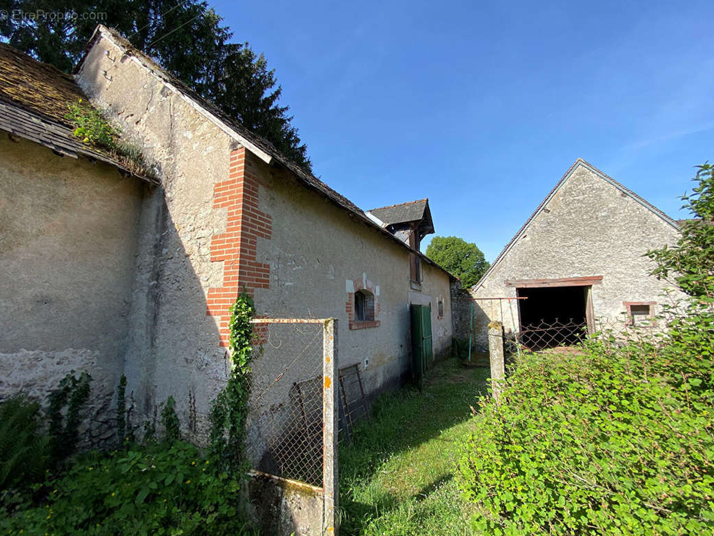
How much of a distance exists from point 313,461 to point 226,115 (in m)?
5.59

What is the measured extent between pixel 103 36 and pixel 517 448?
8672 mm

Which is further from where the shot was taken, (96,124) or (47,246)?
(96,124)

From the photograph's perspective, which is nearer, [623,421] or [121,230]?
[623,421]

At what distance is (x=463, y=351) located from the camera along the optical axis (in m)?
14.1

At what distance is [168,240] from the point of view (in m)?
4.19

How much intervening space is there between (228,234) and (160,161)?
188 cm

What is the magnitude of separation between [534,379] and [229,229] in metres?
3.61

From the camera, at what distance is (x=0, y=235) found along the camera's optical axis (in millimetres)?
3339

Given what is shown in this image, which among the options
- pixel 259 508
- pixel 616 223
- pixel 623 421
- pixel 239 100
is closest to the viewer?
pixel 623 421

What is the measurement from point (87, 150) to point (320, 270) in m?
3.47

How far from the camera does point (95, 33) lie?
5650 millimetres

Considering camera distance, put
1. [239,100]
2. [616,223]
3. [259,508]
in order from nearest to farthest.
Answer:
[259,508] < [616,223] < [239,100]

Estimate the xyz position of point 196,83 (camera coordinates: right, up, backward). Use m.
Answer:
(-6.09, 6.96, -11.58)

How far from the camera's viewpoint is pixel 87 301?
395 cm

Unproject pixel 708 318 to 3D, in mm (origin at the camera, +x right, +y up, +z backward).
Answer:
(2605, -374, -2315)

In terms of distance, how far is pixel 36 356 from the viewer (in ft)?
11.6

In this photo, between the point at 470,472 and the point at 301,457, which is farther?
the point at 301,457

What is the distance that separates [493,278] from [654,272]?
9692 millimetres

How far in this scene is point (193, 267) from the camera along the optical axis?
3.92m

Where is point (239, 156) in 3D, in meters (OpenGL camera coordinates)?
(-1.47, 1.38, -3.81)

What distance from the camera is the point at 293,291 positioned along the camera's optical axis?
14.6 ft

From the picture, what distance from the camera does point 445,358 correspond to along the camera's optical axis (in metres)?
13.7
